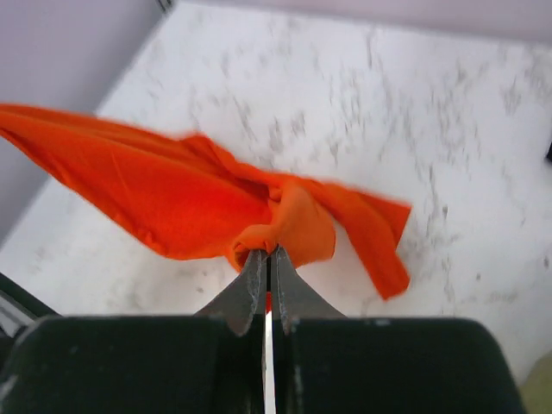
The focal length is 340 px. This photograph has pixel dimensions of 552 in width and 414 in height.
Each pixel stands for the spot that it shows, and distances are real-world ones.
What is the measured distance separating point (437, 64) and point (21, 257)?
2.671 ft

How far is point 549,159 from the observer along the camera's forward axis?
0.446 meters

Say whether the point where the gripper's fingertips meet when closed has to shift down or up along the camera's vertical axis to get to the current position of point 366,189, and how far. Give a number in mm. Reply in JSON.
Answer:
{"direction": "up", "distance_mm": 48}

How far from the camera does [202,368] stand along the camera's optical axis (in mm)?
32

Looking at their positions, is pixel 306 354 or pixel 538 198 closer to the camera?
pixel 306 354

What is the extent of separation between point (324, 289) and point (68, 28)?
699mm

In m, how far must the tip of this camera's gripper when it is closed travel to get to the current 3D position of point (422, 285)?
0.355

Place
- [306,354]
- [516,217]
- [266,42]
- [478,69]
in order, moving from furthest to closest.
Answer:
[266,42] > [478,69] > [516,217] > [306,354]

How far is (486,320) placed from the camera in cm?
40.3

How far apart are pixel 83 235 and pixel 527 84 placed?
770 mm

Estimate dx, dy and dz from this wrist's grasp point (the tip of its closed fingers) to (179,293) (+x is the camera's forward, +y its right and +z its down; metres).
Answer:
(0.364, -0.142, 0.110)

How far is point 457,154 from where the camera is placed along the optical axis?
1.610 ft

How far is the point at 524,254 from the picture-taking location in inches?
16.56

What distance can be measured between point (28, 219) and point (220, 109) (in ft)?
1.411

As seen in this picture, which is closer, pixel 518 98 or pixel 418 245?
pixel 418 245

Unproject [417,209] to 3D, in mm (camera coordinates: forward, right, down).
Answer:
(474, 202, 2)

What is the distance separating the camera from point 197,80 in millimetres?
681

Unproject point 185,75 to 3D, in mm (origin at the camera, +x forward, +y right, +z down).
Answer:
(695, -185, -274)

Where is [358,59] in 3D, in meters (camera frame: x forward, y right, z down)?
(0.603, 0.151, -0.267)

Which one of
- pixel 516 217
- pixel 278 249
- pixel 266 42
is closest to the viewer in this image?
pixel 278 249

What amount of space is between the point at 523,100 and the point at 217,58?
54.7cm

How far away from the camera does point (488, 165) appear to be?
1.554 ft

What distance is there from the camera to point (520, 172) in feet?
1.509

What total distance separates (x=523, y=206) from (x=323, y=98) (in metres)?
0.341

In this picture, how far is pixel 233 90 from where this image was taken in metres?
0.647

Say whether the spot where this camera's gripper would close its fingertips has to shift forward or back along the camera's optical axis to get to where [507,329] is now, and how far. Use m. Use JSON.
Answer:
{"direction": "forward", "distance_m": 0.246}

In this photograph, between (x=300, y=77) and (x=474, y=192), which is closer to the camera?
(x=474, y=192)
